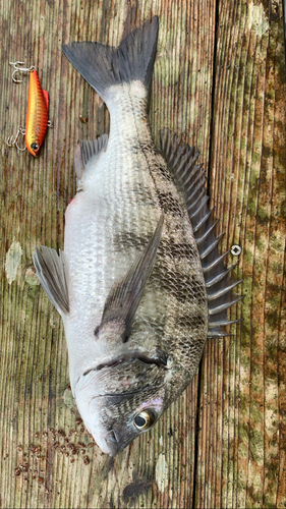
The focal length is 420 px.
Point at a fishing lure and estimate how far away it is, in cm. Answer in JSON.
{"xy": [33, 112], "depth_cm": 32.4}
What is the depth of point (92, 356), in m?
0.264
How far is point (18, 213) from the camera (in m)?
0.336
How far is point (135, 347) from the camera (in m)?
0.262
